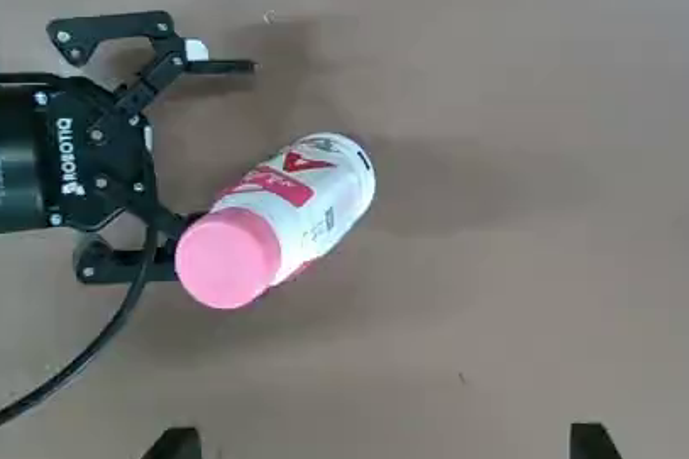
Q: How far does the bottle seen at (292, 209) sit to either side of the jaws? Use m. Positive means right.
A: -0.052
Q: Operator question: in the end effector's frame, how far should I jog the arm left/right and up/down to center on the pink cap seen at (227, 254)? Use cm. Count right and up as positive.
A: [-7.0, 2.2]
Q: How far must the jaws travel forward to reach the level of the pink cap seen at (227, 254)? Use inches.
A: 4.1
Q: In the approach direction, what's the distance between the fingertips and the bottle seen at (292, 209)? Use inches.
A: 5.5
